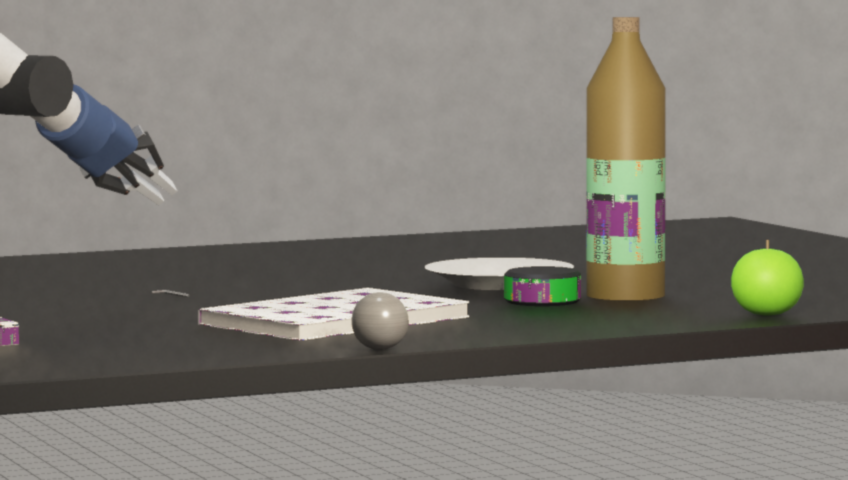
i need the depth for the book @ (321, 313)
[metres] A rough figure will do.
Answer:
2.8
Quick one: depth of the surface at (676, 321)? [metres] A rough figure will do.
Answer:
2.9
So how far away from us is the plate @ (484, 270) in this picture? [metres] A rough figure will do.
Answer:
3.3
Distance of the plate @ (484, 270) relative to the surface at (469, 455)? [metres] A rough figure will do.
Answer:
2.3
Give the depth of the ball @ (379, 320) relative to the camera. [metres] A rough figure will do.
Answer:
2.7
